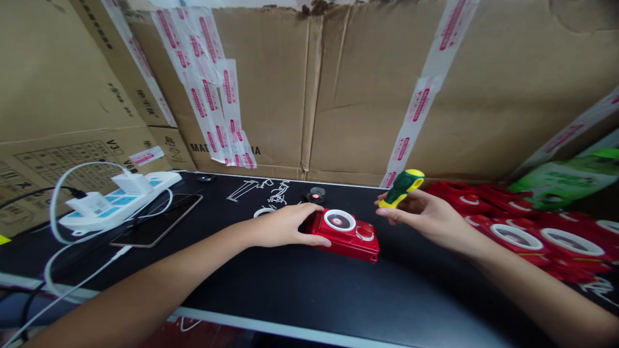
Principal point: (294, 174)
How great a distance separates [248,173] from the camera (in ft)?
1.72

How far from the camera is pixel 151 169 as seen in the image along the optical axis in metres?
0.49

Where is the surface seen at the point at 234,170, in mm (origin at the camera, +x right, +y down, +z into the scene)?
(-206, -16, 520)

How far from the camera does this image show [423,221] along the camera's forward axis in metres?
0.21

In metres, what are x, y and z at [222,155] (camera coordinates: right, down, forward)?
(-0.232, -0.077, 0.482)

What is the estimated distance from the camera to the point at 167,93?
375 millimetres

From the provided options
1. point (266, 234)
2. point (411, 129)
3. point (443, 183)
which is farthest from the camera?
point (443, 183)

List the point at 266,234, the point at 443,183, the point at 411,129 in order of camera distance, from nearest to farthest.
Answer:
1. the point at 266,234
2. the point at 411,129
3. the point at 443,183

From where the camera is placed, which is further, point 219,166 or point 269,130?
point 219,166

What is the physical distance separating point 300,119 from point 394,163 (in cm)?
30.9

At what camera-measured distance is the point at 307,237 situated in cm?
24.0

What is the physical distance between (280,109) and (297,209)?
315 millimetres

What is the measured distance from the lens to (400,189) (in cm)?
21.4

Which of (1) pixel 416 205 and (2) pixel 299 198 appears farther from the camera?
(2) pixel 299 198

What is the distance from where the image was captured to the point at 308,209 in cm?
27.3

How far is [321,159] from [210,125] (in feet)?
1.11

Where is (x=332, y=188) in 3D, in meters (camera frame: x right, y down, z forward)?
(0.112, 0.057, 0.451)

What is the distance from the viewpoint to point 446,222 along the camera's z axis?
20.3cm

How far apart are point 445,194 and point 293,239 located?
454 millimetres

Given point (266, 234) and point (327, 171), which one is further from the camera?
point (327, 171)

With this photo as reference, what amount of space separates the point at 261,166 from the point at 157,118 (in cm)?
32.5

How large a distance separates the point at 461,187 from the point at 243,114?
633mm

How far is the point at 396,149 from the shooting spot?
407mm
